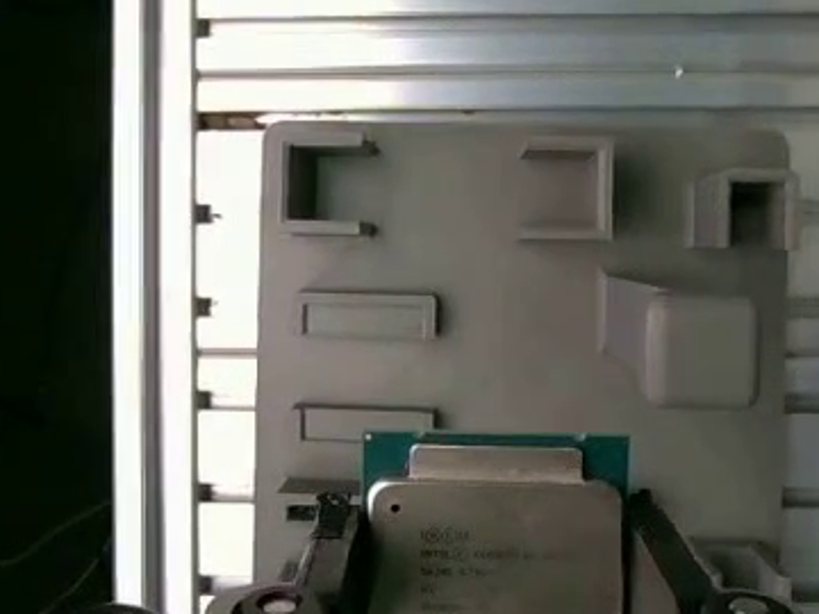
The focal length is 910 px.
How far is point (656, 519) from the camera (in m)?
0.144
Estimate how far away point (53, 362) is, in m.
1.227
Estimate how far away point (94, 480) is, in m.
1.227
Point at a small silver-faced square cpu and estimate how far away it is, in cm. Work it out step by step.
Position in the image: (497, 544)
Opposite edges: (376, 577), (622, 577)
Size in pixels = 622 - 376 = 246 px
Real size ≈ 4.0 cm
Distance from the camera = focal length * real size / size in pixels = 910 * 4.0 / 246 = 14.8 cm
